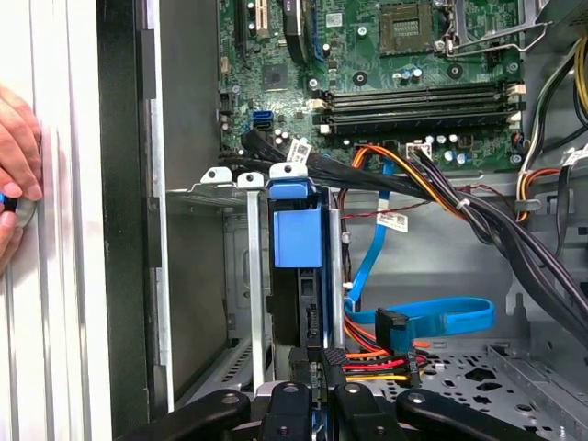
Let me know the depth of the disk near 296,241.

16.6 centimeters

Would the silver drive cage near 213,187 be more than 7.2 centimeters from the camera in this shot? Yes or no?

yes

I need to know: is point 348,73 nearer the camera than point 141,109 is? Yes or no?

no

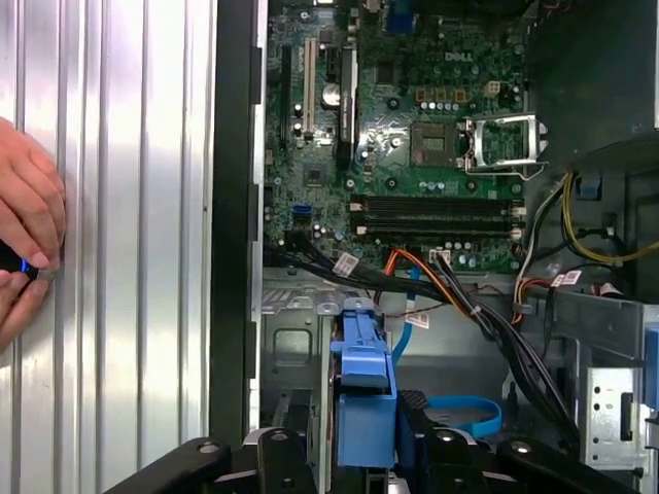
Let me know the depth of the blue bracket near 365,389.

14.3 centimeters

Would point 565,290 be more than 39 centimeters from the camera in this shot? Yes or no?

no

I need to know: is point 532,31 nearer the camera than point 217,265 is? Yes or no?

no

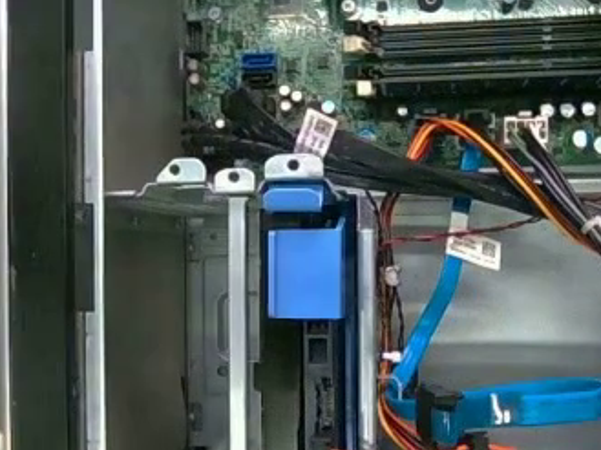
Let me know the depth of the cage near 232,355.

21.7 centimeters

Would point 430,260 be more than 20 centimeters from the camera in this shot? Yes or no?

yes

I need to know: is point 154,145 nearer the camera than the disk near 305,271 is? Yes or no?

no

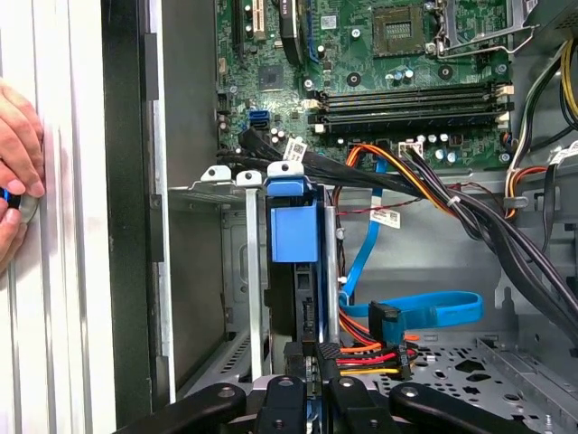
Let me know the depth of the silver drive cage near 254,272.

17.5 centimeters

Would the disk near 293,221 be more than 29 centimeters from the camera in this shot? Yes or no?

no

I need to know: is point 517,285 nearer the camera than point 116,256 is? Yes or no?

no

